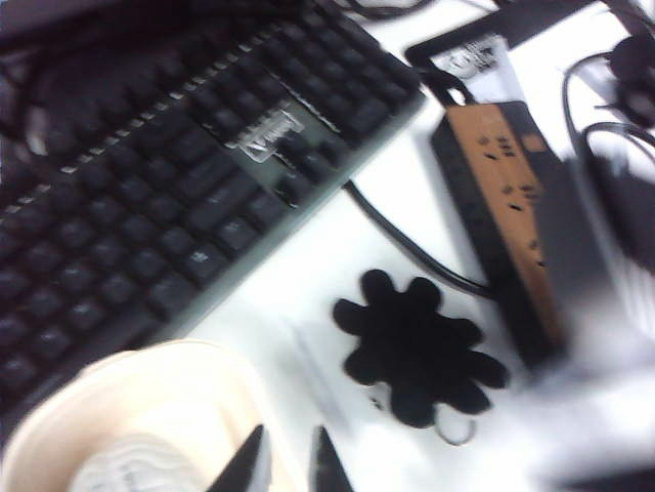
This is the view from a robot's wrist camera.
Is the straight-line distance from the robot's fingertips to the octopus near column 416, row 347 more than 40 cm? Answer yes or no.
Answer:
No.
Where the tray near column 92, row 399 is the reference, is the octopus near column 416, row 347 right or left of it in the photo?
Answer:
right
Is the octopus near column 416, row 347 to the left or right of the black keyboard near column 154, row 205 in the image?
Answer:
right
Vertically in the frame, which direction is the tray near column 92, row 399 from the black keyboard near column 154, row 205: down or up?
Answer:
down
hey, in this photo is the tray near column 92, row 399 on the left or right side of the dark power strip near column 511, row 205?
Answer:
left
